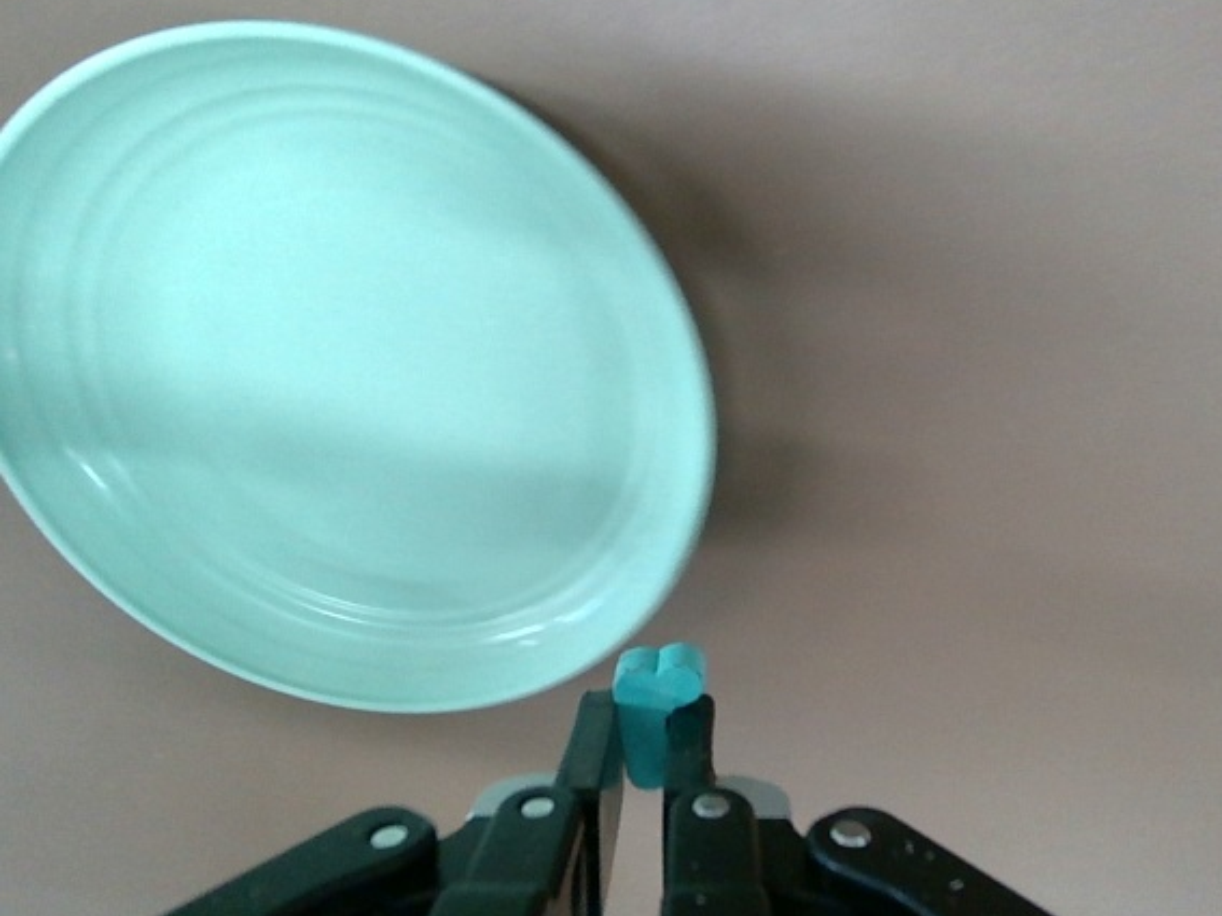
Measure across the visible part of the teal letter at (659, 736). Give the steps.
Real size: about 2.5 cm
Edges: (659, 649), (659, 787)
Size in the image = 787 - 649 = 138 px
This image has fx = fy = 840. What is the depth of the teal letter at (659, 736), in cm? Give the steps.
Depth = focal length * real size / size in the image = 840 * 2.5 / 138 = 15.2 cm
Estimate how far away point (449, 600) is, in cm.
26.7
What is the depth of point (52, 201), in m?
0.205
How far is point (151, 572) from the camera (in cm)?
25.1
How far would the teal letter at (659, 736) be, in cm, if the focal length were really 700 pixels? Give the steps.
Depth = focal length * real size / size in the image = 700 * 2.5 / 138 = 12.7 cm
